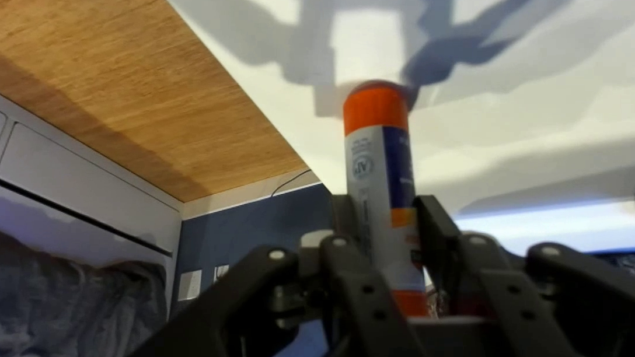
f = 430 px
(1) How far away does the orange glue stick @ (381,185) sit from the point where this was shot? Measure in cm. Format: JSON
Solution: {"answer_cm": 15.9}
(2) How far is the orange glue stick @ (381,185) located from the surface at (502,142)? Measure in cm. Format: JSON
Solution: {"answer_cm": 9.7}
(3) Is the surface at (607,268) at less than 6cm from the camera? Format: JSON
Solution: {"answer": false}
